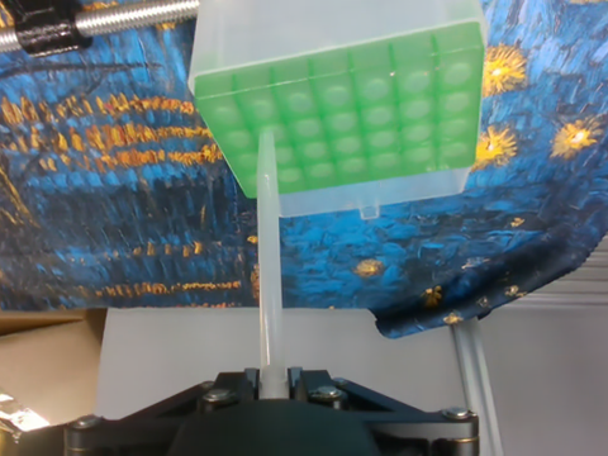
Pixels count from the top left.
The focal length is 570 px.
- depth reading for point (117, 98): 43.2 centimetres
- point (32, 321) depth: 112.3 centimetres
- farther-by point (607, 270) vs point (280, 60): 49.8 centimetres
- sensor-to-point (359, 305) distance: 81.4 centimetres
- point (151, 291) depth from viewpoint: 75.0 centimetres
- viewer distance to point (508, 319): 82.4 centimetres
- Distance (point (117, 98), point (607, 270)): 62.5 centimetres
